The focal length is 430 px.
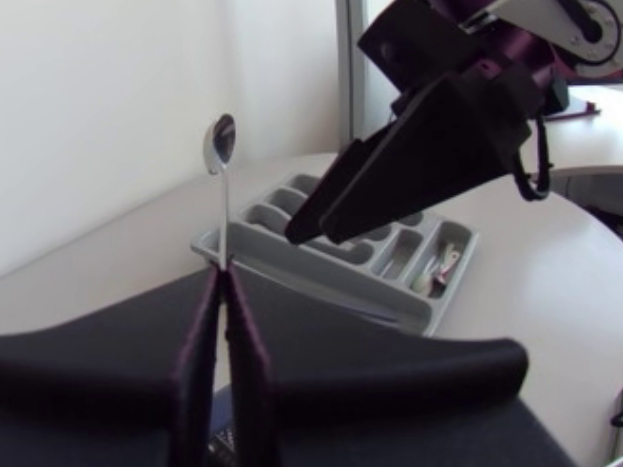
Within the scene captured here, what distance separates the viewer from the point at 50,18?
1.775ft

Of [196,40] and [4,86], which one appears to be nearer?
[4,86]

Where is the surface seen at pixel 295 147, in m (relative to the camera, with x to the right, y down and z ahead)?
(-0.045, -0.251, 1.239)

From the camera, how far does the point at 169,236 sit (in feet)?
2.399

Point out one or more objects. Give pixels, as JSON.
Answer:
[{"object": "spoon", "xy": [223, 185]}]

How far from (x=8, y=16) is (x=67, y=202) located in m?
0.352

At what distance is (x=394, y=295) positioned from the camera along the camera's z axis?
0.553 metres

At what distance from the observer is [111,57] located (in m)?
0.669

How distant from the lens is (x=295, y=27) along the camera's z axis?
3.549 feet

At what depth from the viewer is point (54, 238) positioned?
0.687 metres

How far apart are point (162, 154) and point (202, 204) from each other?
143 millimetres

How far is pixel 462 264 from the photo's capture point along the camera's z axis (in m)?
0.599

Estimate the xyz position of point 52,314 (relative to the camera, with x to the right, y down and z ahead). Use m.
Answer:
(-0.371, 0.134, 0.545)

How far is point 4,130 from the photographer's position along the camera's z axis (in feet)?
1.792

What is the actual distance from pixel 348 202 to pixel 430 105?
58mm

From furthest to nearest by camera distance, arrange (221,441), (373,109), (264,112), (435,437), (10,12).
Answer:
(373,109), (264,112), (10,12), (221,441), (435,437)

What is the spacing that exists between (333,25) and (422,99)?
1189mm

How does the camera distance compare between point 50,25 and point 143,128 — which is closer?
point 50,25
